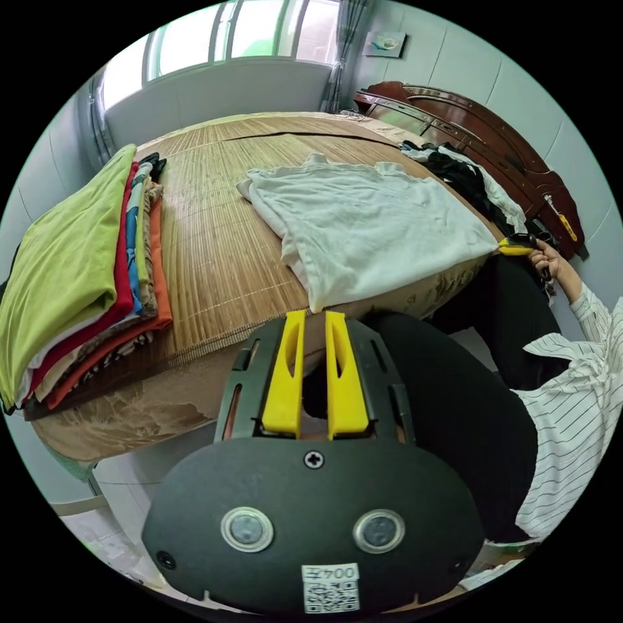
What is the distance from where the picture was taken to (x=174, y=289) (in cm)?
36.2

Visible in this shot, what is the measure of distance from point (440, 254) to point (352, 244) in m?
0.33

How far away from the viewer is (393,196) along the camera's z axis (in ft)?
2.17

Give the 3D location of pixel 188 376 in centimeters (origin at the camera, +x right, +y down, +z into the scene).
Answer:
(-26.3, 12.4, 32.2)

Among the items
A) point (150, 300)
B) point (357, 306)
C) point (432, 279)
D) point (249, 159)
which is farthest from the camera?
point (249, 159)

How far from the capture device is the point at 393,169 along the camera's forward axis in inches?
32.21

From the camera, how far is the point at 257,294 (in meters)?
0.39

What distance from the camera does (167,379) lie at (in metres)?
0.30

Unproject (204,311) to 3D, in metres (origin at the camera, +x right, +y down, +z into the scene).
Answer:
(-0.232, -0.013, 0.350)

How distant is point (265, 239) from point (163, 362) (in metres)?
0.39

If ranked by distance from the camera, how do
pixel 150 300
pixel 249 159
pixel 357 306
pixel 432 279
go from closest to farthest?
1. pixel 150 300
2. pixel 357 306
3. pixel 432 279
4. pixel 249 159

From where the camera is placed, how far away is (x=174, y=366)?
297 millimetres

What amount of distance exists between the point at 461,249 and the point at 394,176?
60.3cm

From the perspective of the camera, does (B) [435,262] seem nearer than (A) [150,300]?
No

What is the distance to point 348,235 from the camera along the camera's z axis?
0.48 meters

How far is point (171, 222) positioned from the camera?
1.511 ft

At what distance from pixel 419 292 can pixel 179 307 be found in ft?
2.24

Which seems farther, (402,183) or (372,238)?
(402,183)

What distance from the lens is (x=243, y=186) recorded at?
1.703 ft

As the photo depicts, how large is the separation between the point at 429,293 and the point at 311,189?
56.0 cm

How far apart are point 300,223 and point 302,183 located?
297 mm

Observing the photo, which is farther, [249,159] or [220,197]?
[249,159]

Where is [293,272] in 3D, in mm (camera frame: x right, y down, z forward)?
(-46, -106, 425)
